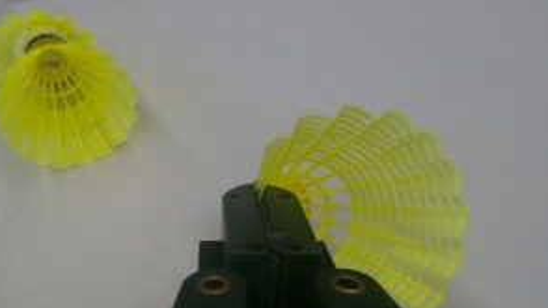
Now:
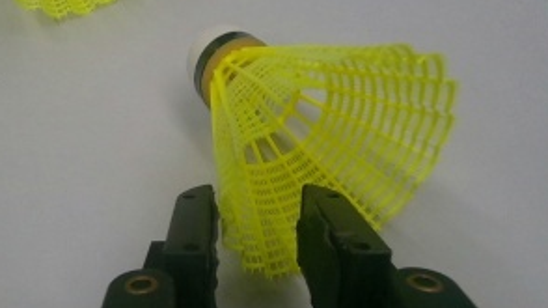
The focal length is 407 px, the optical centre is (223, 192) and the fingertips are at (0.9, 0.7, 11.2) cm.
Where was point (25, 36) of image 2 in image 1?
[36, 181]
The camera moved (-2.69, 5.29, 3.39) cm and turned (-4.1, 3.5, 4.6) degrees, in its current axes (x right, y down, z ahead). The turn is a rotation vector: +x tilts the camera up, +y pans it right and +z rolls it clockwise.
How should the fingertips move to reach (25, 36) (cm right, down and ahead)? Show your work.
Same point in image 1: (36, 181)
Lens distortion: small
Corrected for the turn = (36, 181) rotated by (4.1, -3.5, -4.6) degrees = (3, 168)
Parallax in y = 168 − 36 = 132 px
Pixels from centre = 168 − 192 = -24 px
Depth = (focal length × move down − pixels from centre × move ahead) ÷ parallax = (407 × 5.29 − (-24) × 3.39) ÷ 132 = (2153.03 − (-81.36)) ÷ 132 = 2234.39 ÷ 132 = 16.9 cm
Right of the camera = (x − centre x) × depth ÷ focal length = (25 − 223) × 16.9 ÷ 407 = -8.2 cm
Down from the camera = (y − centre y) × depth ÷ focal length = (36 − 192) × 16.9 ÷ 407 = -6.5 cm
Offset = (right, down, depth) − fingertips = (-8.2, -6.5, 16.9) − (0.9, 0.7, 11.2) = (-9.1, -7.2, 5.7) cm
Would closing now pinch that exact spot? no
